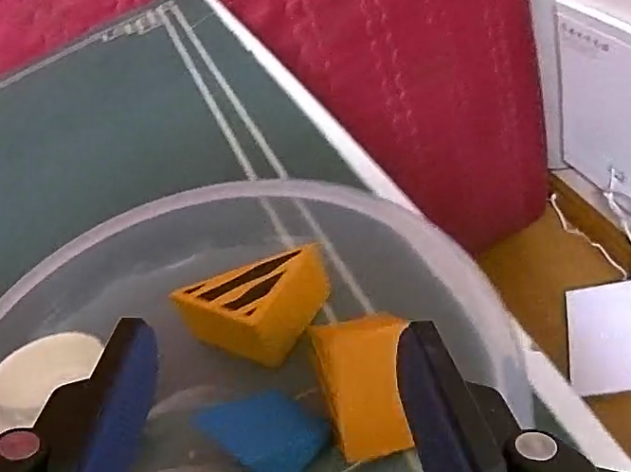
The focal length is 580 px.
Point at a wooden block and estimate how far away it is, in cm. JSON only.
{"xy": [252, 309], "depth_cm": 20.1}
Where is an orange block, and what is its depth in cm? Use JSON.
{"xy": [352, 352], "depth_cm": 17.6}
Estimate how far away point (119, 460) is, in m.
0.086
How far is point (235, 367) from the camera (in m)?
0.219
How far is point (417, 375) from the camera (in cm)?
10.2
